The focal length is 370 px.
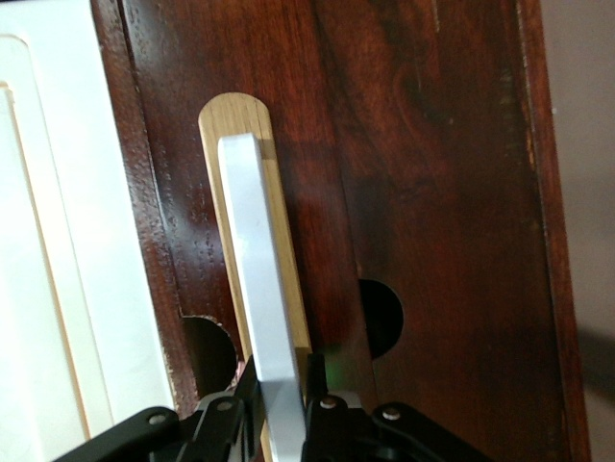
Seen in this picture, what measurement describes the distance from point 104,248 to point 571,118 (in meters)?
0.22

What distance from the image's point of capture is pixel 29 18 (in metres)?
0.16

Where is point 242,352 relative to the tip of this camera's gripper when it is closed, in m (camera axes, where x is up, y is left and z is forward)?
(-0.003, 0.020, 0.014)

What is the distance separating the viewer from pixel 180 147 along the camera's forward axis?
16.7 cm

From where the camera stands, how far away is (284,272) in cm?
15.9

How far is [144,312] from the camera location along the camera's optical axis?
0.566 feet

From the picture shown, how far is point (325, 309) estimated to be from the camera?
0.18 metres

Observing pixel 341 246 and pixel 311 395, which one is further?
pixel 341 246

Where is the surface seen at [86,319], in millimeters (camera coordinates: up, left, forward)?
(-38, 103, 170)

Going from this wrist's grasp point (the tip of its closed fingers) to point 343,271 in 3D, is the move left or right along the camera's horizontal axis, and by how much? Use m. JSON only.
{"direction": "right", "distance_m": 0.028}

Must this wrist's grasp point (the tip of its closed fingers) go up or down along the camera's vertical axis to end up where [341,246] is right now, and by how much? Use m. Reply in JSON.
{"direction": "up", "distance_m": 0.047}

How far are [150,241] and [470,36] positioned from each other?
17.6cm

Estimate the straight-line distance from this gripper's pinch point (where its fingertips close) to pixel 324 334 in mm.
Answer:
25

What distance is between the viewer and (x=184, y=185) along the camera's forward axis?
169mm

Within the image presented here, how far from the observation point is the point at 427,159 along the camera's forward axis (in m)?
0.18

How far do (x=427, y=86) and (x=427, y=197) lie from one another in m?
0.05

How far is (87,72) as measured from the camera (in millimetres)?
160

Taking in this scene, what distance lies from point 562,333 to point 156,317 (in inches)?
8.01

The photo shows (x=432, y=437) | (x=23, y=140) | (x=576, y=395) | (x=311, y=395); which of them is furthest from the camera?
(x=576, y=395)

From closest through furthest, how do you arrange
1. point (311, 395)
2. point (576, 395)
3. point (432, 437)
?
point (432, 437) < point (311, 395) < point (576, 395)

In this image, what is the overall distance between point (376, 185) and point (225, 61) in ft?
0.29

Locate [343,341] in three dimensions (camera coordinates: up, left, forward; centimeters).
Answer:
(-5.1, -1.6, 18.0)

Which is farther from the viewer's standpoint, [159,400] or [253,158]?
[159,400]

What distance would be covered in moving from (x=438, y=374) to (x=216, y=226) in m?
0.13

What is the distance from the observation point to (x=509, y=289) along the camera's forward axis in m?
0.19

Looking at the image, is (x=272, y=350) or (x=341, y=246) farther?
(x=341, y=246)

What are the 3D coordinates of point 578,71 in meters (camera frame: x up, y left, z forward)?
(0.071, -0.116, 0.161)
